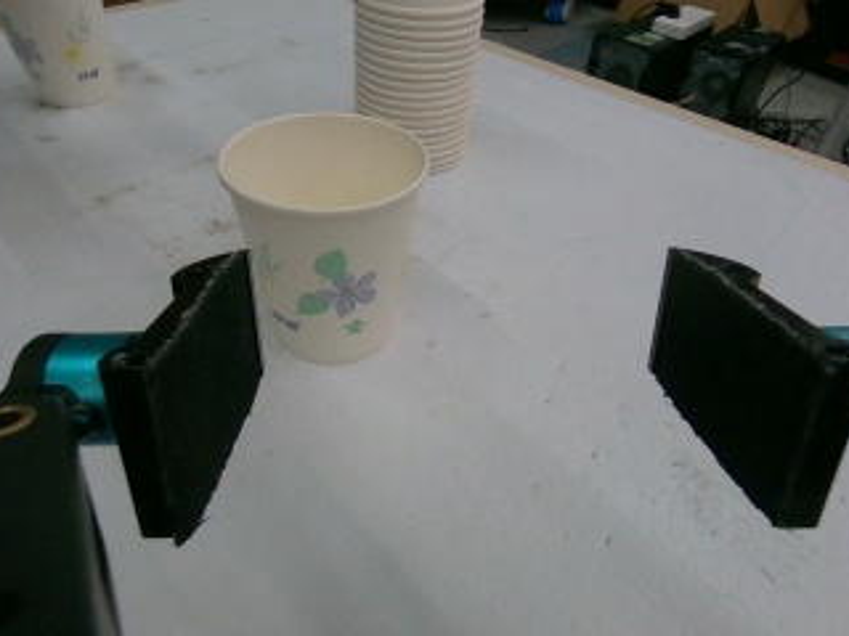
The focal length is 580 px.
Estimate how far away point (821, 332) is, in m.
0.08
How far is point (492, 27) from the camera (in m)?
2.53
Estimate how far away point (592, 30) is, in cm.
257.7
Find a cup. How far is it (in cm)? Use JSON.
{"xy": [322, 170], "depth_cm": 23.4}
